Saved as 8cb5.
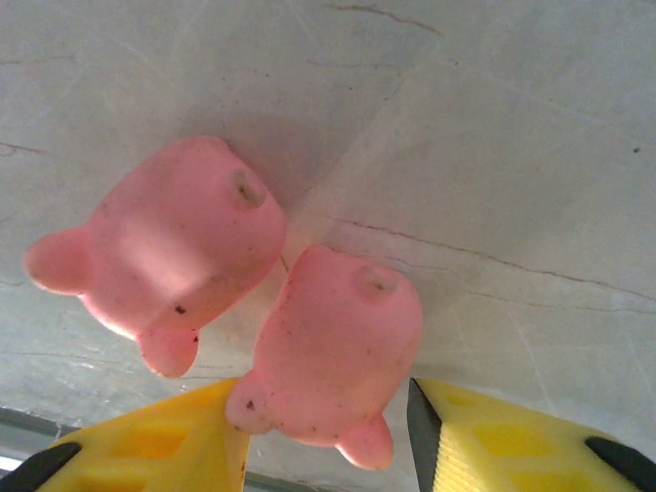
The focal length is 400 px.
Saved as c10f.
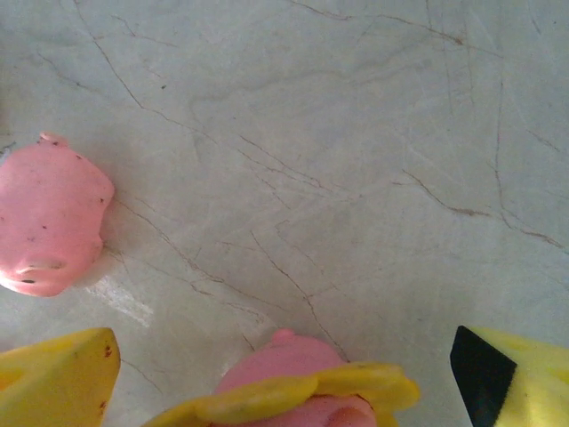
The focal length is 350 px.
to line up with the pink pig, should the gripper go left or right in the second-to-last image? left
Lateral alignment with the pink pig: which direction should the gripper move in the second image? left
